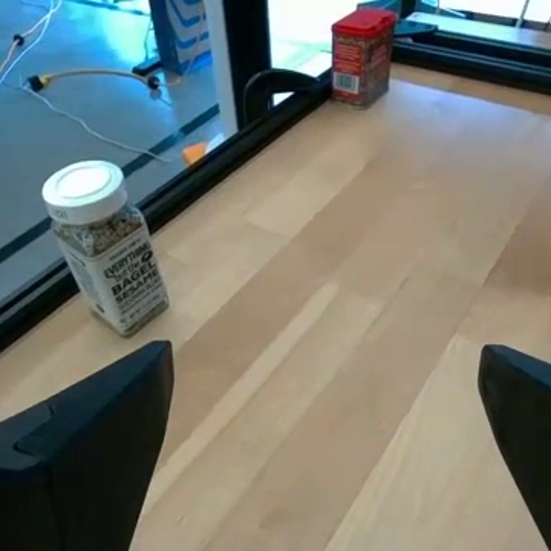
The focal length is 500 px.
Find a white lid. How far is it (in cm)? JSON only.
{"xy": [86, 196], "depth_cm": 26.6}
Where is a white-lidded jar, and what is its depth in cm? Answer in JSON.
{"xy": [100, 228], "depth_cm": 27.8}
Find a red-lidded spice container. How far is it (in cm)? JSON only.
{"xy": [365, 29], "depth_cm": 48.0}
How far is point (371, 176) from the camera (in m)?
0.45
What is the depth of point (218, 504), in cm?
25.2
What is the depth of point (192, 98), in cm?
253.4
